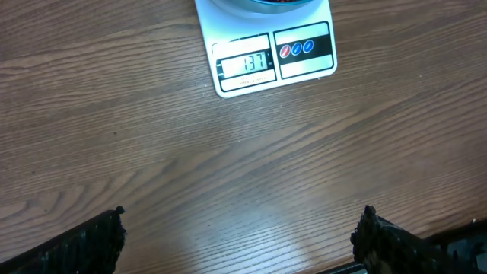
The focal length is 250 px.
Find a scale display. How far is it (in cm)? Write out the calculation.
Location: (251, 63)
Opposite edges: (223, 69), (265, 60)
Size in the image = √((265 − 223)² + (69 − 60)²) = 43 px
Physical size ≈ 5.1 cm
Depth = focal length × physical size / size in the image = 250 × 5.1 / 43 = 29.7 cm
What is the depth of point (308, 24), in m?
0.29
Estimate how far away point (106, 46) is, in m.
0.29
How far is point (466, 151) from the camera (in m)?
0.35
